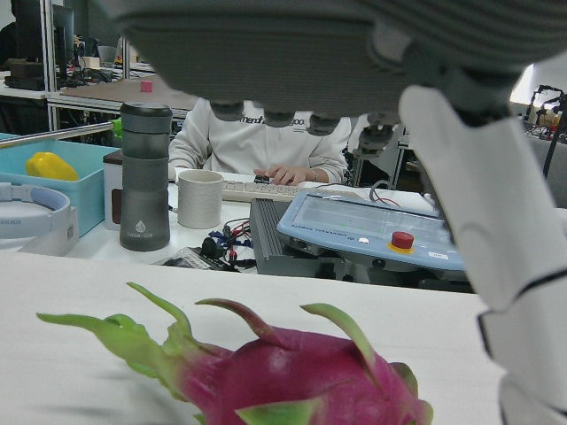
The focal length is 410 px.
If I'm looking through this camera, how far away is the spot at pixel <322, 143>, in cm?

140 centimeters.

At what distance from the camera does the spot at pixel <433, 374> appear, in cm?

36 centimeters.

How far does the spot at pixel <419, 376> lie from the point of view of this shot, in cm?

35 centimeters.

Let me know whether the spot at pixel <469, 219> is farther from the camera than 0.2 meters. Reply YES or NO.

NO.

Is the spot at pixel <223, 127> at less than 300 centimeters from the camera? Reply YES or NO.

YES.

